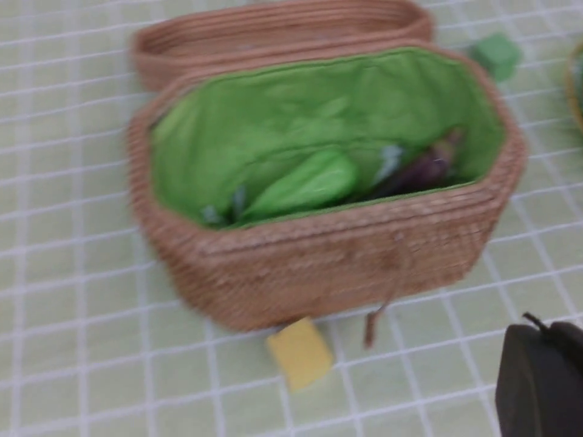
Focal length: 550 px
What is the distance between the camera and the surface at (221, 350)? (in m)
approximately 0.413 metres

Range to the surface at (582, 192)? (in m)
approximately 0.493 metres

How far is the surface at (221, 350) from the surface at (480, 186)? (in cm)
approximately 22.0 centimetres

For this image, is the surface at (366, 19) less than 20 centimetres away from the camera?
nope

